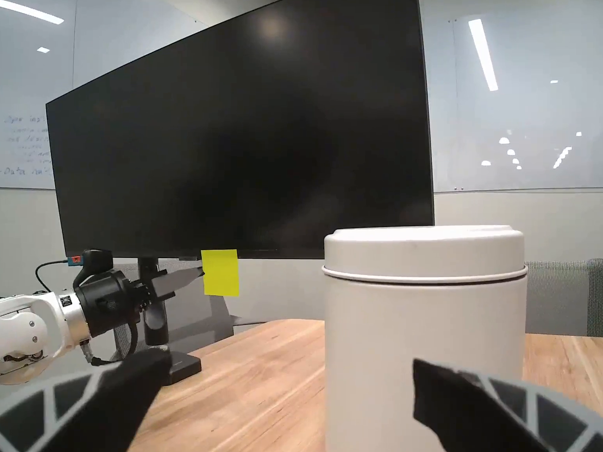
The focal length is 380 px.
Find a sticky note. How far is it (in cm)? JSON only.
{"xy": [218, 262], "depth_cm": 62.1}
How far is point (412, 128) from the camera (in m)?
0.435
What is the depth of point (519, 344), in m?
0.271
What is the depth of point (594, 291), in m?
0.910
